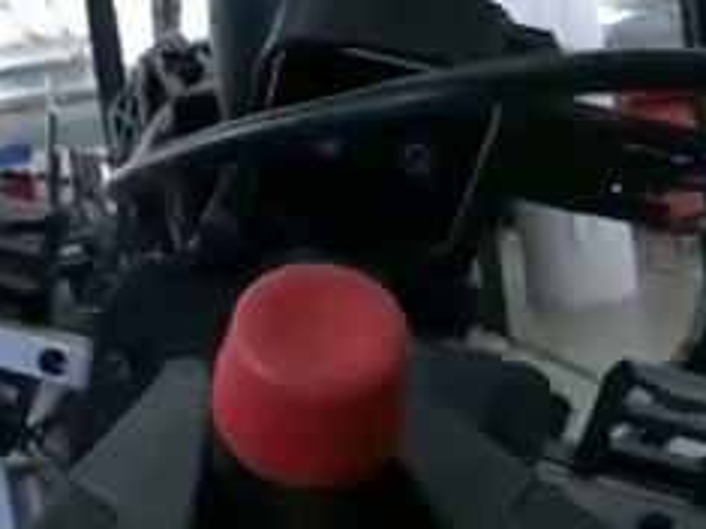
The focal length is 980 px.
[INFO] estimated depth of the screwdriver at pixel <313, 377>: 74 mm
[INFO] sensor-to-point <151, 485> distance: 72 mm
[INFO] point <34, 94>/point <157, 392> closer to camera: Point <157, 392>
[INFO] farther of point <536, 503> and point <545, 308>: Point <545, 308>
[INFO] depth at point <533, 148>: 203 mm
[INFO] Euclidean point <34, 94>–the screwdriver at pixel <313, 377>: 5192 mm
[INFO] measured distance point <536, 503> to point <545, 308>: 6020 mm
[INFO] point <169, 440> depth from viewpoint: 81 mm
